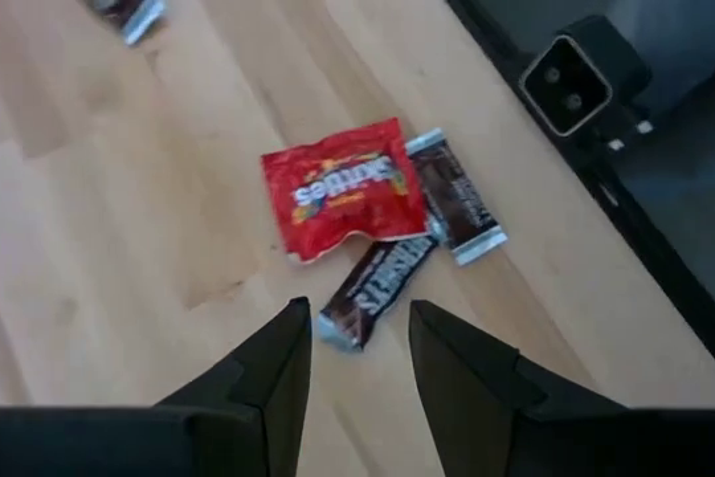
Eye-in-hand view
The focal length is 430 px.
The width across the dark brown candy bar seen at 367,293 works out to 0.027 meters.
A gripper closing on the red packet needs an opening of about 0.079 meters.
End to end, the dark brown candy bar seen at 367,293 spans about 0.067 meters.
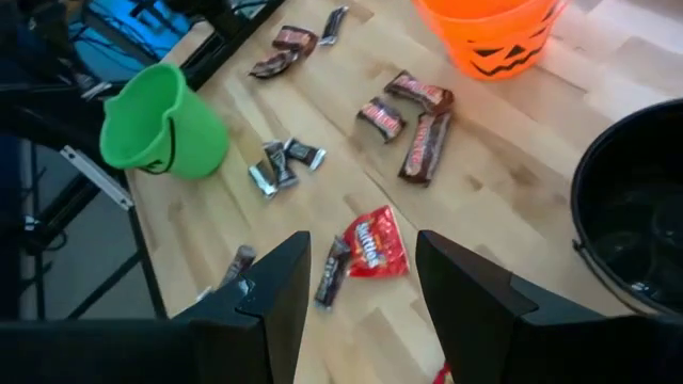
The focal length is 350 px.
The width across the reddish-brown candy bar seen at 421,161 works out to 0.033 meters.
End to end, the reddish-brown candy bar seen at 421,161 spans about 0.083 meters.
